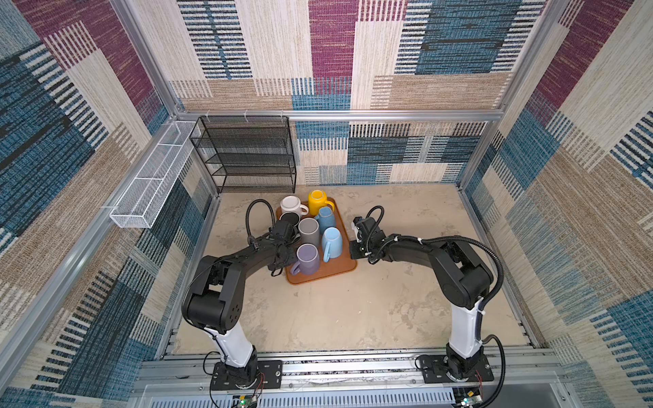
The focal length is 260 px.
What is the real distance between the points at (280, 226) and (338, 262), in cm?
29.9
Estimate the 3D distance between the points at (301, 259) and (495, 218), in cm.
79.5
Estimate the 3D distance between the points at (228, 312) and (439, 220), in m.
0.93
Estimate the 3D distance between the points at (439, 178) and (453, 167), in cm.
7.8
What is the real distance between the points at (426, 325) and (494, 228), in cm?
51.5
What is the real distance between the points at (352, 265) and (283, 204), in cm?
37.3
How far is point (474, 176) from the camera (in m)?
1.19
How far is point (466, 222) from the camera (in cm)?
110.8
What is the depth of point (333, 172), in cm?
121.5
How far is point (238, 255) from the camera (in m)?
0.57
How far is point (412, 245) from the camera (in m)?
0.65
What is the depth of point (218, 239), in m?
1.06
